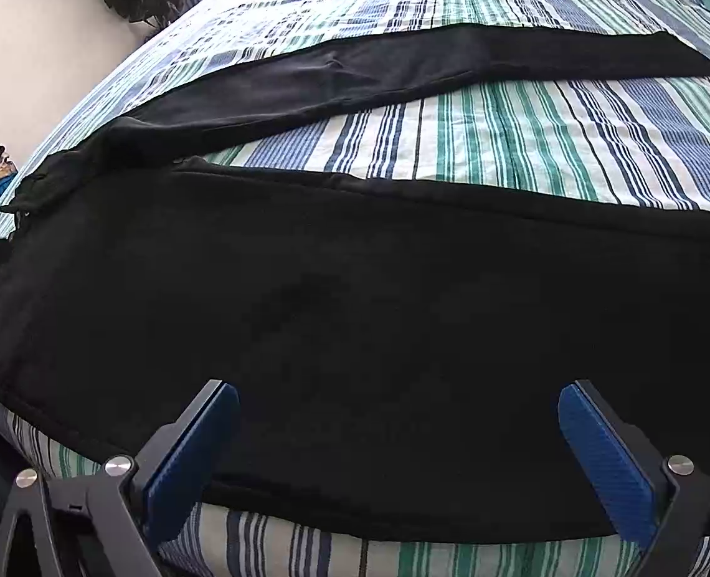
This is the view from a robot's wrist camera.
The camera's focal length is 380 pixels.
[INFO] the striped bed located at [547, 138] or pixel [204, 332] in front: pixel [204, 332]
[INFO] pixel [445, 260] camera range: 17.1 centimeters
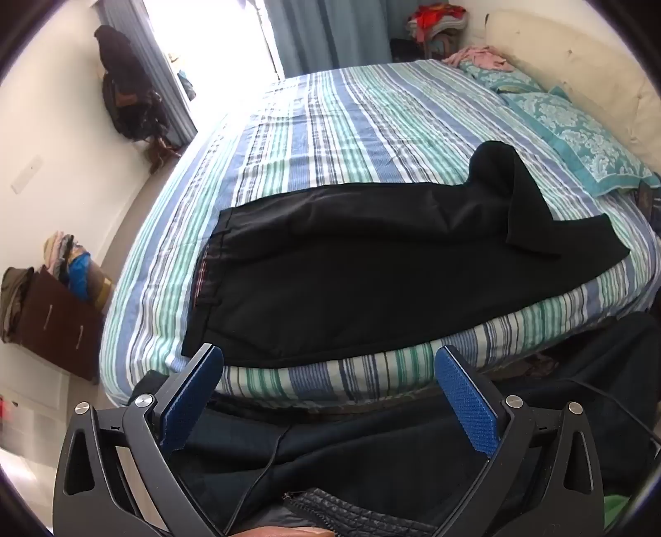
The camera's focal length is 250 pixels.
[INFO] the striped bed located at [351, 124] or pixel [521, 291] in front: pixel [521, 291]
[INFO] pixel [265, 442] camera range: 23.8 centimeters
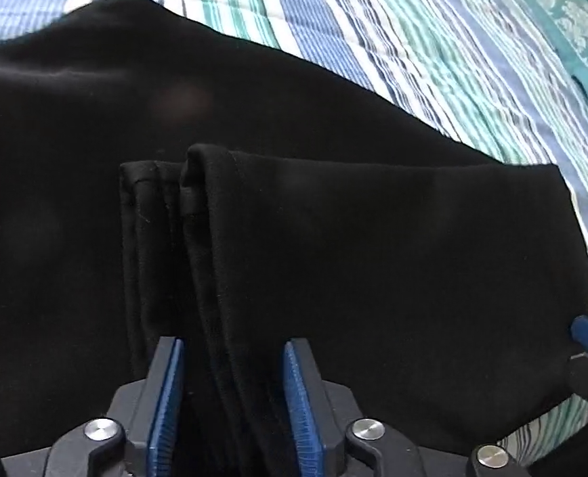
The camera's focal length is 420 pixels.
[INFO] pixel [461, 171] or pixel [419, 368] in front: pixel [419, 368]
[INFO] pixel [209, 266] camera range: 12.6 centimeters
